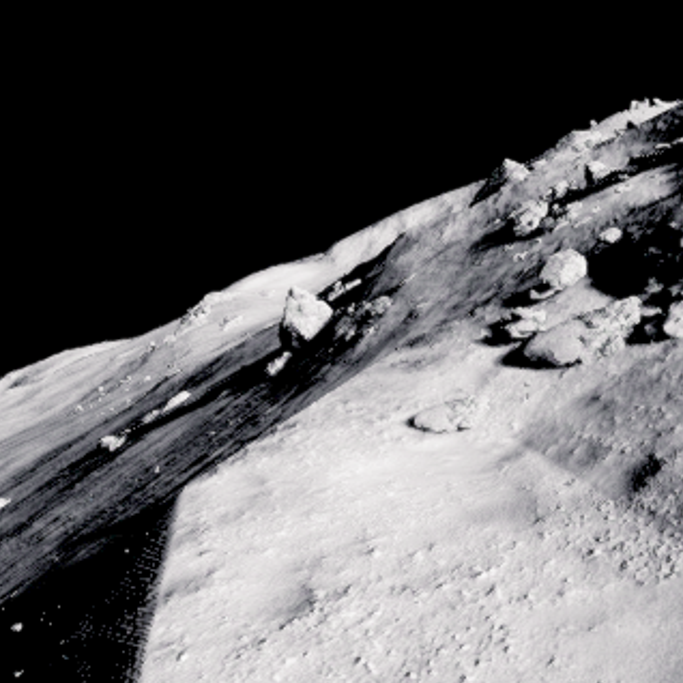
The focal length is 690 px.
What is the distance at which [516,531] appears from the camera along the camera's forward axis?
5813 millimetres

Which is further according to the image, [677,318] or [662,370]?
[677,318]

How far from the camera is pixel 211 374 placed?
70878 mm

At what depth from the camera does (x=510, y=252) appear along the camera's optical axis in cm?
3283

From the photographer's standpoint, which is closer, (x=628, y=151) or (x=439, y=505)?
(x=439, y=505)

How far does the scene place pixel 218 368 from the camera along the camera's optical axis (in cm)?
7425

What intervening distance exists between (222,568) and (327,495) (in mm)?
1642

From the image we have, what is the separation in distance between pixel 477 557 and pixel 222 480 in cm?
370

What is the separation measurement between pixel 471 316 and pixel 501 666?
8631 millimetres

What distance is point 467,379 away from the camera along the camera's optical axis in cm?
1029

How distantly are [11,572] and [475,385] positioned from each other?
90.9ft

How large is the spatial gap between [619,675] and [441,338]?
8.43 meters

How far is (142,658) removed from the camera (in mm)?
4969

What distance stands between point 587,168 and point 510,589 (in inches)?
1638

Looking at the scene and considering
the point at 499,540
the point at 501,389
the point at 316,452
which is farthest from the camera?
the point at 501,389

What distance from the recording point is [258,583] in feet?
18.6

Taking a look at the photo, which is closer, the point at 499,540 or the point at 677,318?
the point at 499,540

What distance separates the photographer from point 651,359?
337 inches

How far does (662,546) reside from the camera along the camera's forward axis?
492cm

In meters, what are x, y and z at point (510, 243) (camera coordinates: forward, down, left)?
(33.81, -4.83, -8.53)

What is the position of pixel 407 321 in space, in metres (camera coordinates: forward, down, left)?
(32.84, -0.91, -3.27)

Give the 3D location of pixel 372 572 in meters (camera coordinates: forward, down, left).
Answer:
(5.60, 1.92, -0.28)

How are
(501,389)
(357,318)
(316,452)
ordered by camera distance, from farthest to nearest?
(357,318) → (501,389) → (316,452)
